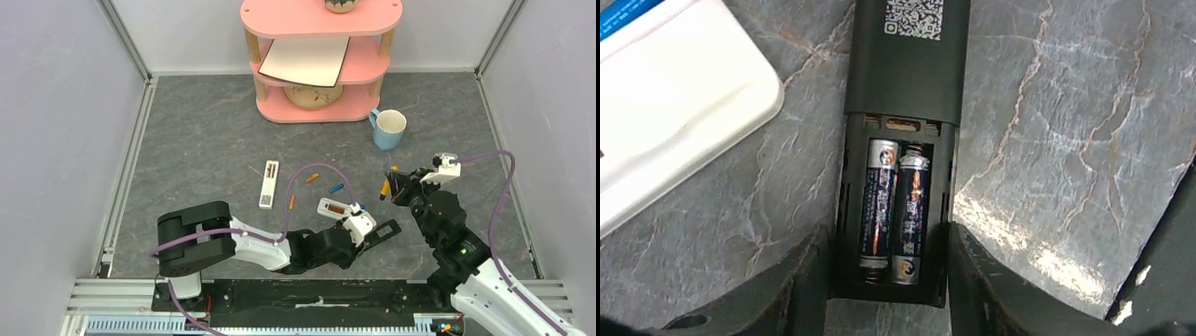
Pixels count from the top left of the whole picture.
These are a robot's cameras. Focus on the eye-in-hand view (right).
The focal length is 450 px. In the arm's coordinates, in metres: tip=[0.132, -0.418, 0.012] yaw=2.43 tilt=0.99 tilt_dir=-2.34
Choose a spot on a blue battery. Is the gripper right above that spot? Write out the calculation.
Blue battery: pixel (610, 17)
Spot straight below the gripper: (889, 239)
Gap right in the picture ≈ -0.089 m
Gap up in the picture ≈ 0.071 m
Picture right, in the arm's axes = (cos(yaw), sin(yaw)) = (cos(2.43), sin(2.43)) = (-0.757, 0.653)
Picture up, in the arm's axes = (-sin(yaw), cos(yaw)) = (-0.653, -0.757)
Move = gap right * picture right + gap up * picture up = -0.089 * (-0.757, 0.653) + 0.071 * (-0.653, -0.757) = (0.021, -0.112) m
Target = tip + move = (0.132, -0.418) + (0.021, -0.112) = (0.153, -0.530) m
Length of the move = sqrt(0.021^2 + (-0.112)^2) = 0.114 m
Lined up (within 0.02 m)? 0.114 >= 0.02, so no
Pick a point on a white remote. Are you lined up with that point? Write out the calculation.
White remote: pixel (640, 124)
Spot straight below the gripper: (889, 239)
Gap right in the picture ≈ -0.075 m
Gap up in the picture ≈ 0.035 m
Picture right, in the arm's axes = (cos(yaw), sin(yaw)) = (cos(2.43), sin(2.43)) = (-0.757, 0.653)
Picture up, in the arm's axes = (-sin(yaw), cos(yaw)) = (-0.653, -0.757)
Move = gap right * picture right + gap up * picture up = -0.075 * (-0.757, 0.653) + 0.035 * (-0.653, -0.757) = (0.034, -0.075) m
Target = tip + move = (0.132, -0.418) + (0.034, -0.075) = (0.166, -0.493) m
Length of the move = sqrt(0.034^2 + (-0.075)^2) = 0.082 m
Lined up (within 0.02 m)? 0.082 >= 0.02, so no
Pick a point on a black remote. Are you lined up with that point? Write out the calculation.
Black remote: pixel (906, 44)
Spot straight below the gripper: (889, 239)
Gap right in the picture ≈ 0.006 m
Gap up in the picture ≈ 0.063 m
Picture right, in the arm's axes = (cos(yaw), sin(yaw)) = (cos(2.43), sin(2.43)) = (-0.757, 0.653)
Picture up, in the arm's axes = (-sin(yaw), cos(yaw)) = (-0.653, -0.757)
Move = gap right * picture right + gap up * picture up = 0.006 * (-0.757, 0.653) + 0.063 * (-0.653, -0.757) = (-0.046, -0.044) m
Target = tip + move = (0.132, -0.418) + (-0.046, -0.044) = (0.086, -0.462) m
Length of the move = sqrt((-0.046)^2 + (-0.044)^2) = 0.064 m
Lined up (within 0.02 m)? 0.064 >= 0.02, so no
